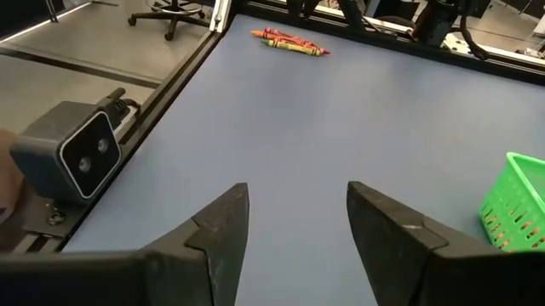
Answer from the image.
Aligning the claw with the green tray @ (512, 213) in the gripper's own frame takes 16.1cm to the right and 5.4cm down.
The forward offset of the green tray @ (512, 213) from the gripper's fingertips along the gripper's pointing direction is 7.3cm.
